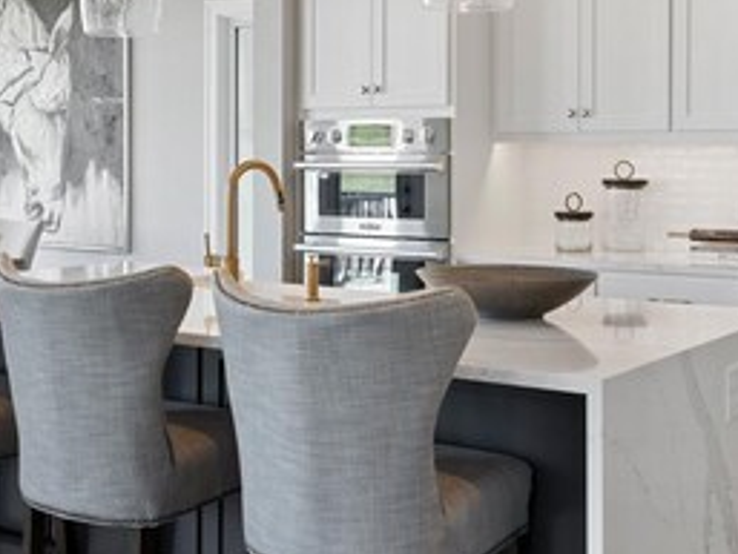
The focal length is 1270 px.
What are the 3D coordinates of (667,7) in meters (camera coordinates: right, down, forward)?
(1.12, -1.01, 4.78)

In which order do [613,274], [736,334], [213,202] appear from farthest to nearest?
1. [213,202]
2. [613,274]
3. [736,334]

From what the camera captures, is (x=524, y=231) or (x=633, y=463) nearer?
(x=633, y=463)

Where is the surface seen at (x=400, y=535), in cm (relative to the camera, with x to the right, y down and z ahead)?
(5, 45, 231)

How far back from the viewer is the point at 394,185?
515 centimetres

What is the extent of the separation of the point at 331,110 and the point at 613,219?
4.07 feet

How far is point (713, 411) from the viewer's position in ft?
9.13

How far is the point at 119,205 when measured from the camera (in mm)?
6900

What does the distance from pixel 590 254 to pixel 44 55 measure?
3.70 metres

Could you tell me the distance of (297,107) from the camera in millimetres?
5441

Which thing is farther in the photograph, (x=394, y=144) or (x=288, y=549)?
(x=394, y=144)

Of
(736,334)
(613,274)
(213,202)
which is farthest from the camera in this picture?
(213,202)

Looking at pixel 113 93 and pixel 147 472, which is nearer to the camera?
pixel 147 472

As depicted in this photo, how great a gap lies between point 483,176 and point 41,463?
113 inches

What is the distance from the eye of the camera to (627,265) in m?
4.64

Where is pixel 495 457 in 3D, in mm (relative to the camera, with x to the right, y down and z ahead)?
(256, 367, 2673)

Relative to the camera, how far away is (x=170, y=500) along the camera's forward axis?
9.02 ft

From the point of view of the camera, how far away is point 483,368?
2.42 metres

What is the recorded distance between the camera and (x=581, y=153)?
5352mm

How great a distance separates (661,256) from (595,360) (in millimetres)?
2466

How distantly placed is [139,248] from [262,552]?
4.61 m

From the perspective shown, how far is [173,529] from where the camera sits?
336 cm

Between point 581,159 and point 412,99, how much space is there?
78cm
